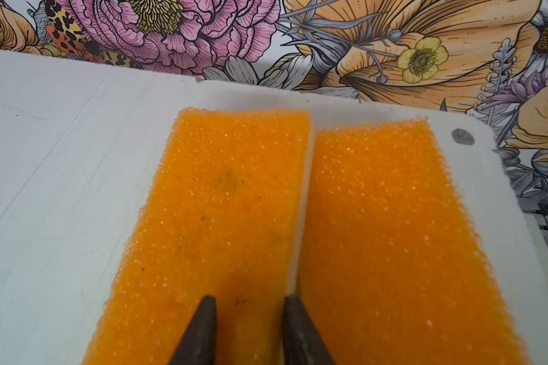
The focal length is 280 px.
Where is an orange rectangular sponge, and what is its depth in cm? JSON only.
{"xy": [213, 237], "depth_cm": 11.3}
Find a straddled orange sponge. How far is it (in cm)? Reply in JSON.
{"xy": [403, 300], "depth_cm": 10.0}
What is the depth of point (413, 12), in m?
0.334
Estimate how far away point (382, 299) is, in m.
0.100
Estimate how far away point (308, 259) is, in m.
0.111
